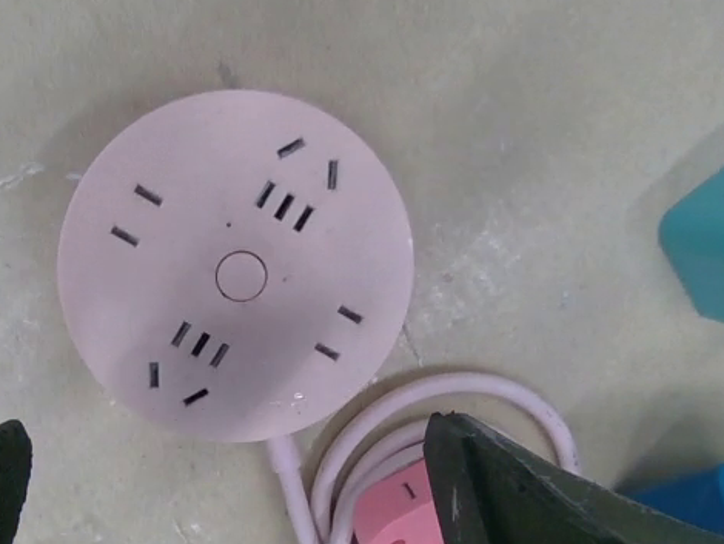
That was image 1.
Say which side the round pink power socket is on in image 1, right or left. left
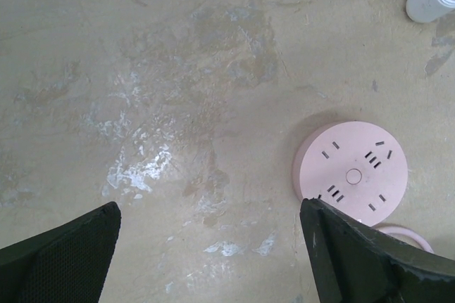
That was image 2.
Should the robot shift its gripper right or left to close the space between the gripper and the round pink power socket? right
